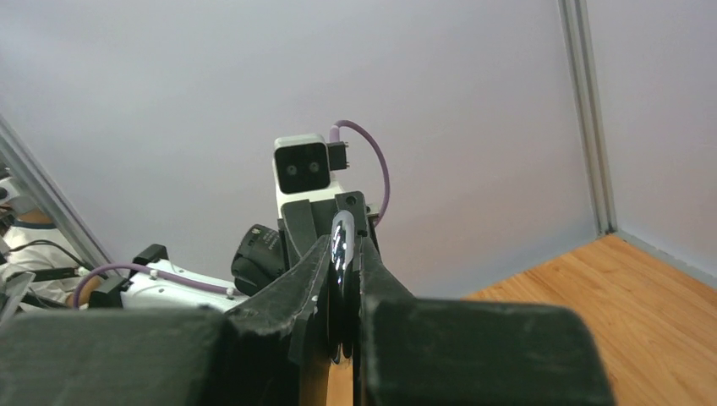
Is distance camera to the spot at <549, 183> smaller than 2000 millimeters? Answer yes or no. Yes
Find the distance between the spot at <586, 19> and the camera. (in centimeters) It's 66.7 centimeters away.
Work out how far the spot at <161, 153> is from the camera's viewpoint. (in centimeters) I'd estimate 67.4 centimeters.
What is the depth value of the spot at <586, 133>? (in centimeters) Roughly 75.2 centimeters from the viewpoint.
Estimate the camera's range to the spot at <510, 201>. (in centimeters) Looks like 79.6 centimeters.
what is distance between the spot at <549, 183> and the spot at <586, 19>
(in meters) 0.324 meters
